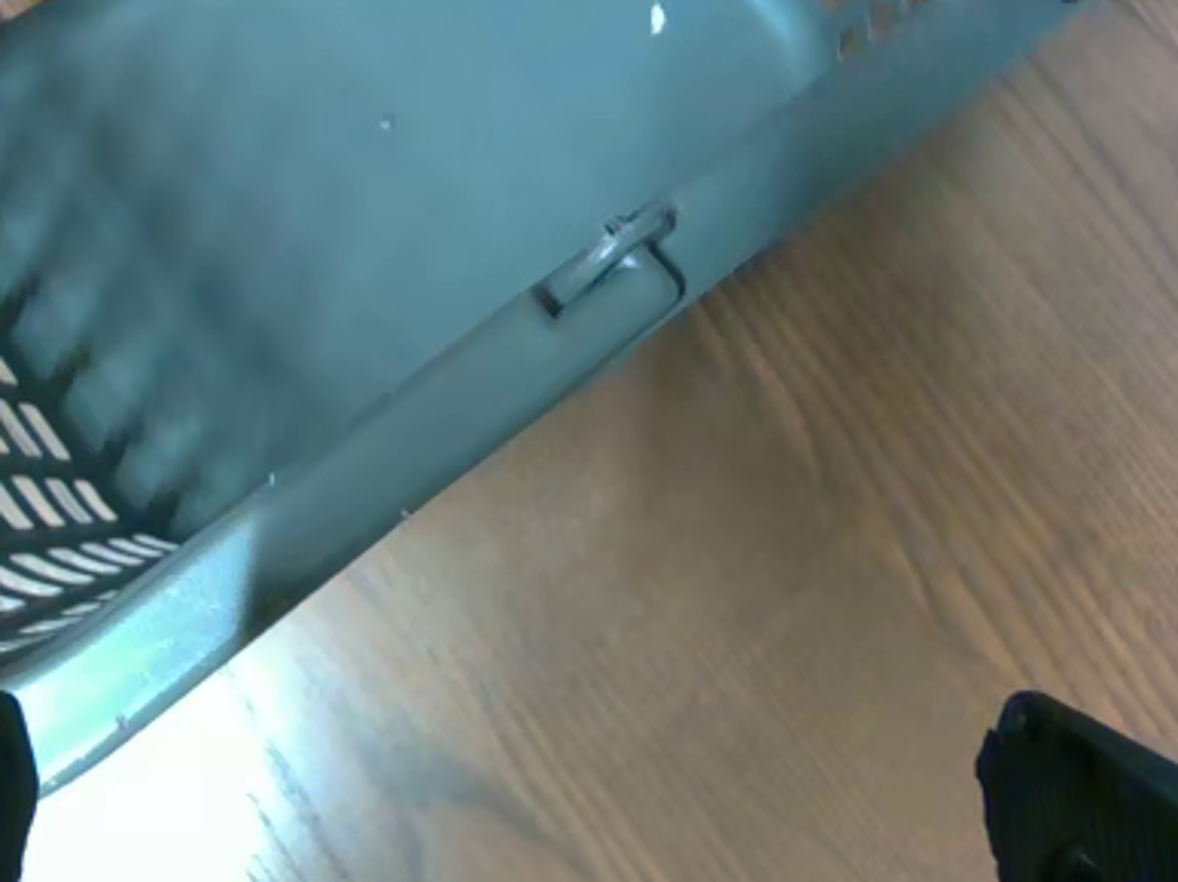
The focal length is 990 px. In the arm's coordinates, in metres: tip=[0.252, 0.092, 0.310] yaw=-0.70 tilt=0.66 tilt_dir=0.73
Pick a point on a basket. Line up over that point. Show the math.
Basket: at (105, 190)
Spot straight below the gripper: (415, 635)
Gap right in the image: about -0.140 m
Gap up in the image: about 0.189 m
Image right, in the arm's axes = (cos(yaw), sin(yaw)) = (cos(-0.70), sin(-0.70)) = (0.765, -0.644)
Image up, in the arm's axes = (-sin(yaw), cos(yaw)) = (0.644, 0.765)
Move = gap right * image right + gap up * image up = -0.140 * (0.765, -0.644) + 0.189 * (0.644, 0.765) = (0.015, 0.235) m
Goal = tip + move = (0.252, 0.092) + (0.015, 0.235) = (0.267, 0.327) m
Length of the move = sqrt(0.015^2 + 0.235^2) = 0.235 m
Already lined up (within 0.02 m)? 0.235 >= 0.02, so no
